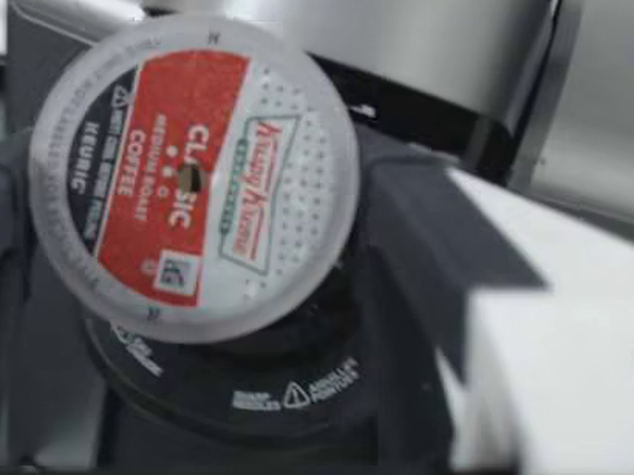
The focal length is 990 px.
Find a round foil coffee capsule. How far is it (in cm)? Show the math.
Location: (195, 152)
Edges: (31, 179), (359, 179)
Span in the image = 359 - 31 = 328 px
Actual span: about 3.8 cm
Depth = focal length * actual span / span in the image = 990 * 3.8 / 328 = 11.5 cm
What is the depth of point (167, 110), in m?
0.113
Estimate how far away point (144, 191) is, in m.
0.114
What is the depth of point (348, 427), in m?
0.263
